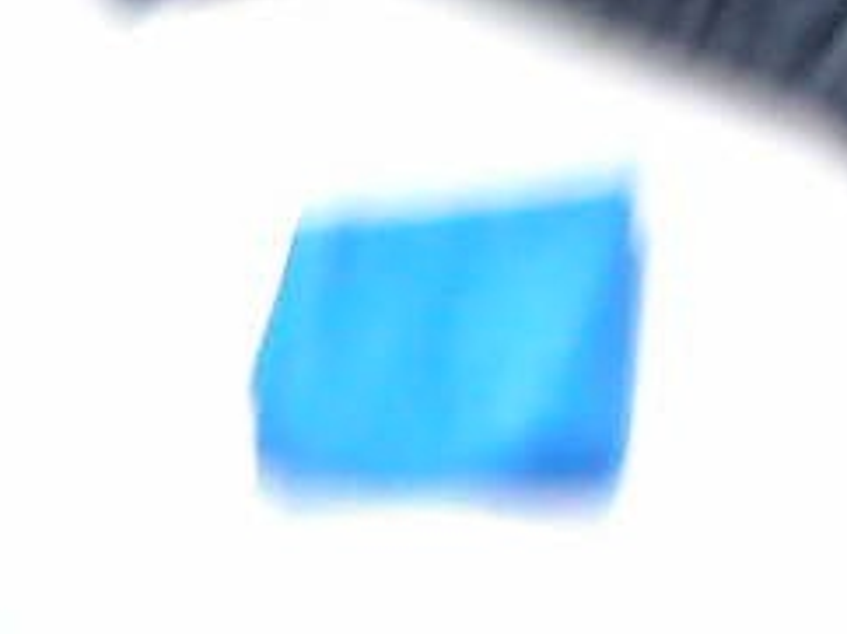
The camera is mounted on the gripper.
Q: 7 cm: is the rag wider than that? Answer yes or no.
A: yes
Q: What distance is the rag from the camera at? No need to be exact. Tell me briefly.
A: 60 cm from the camera.
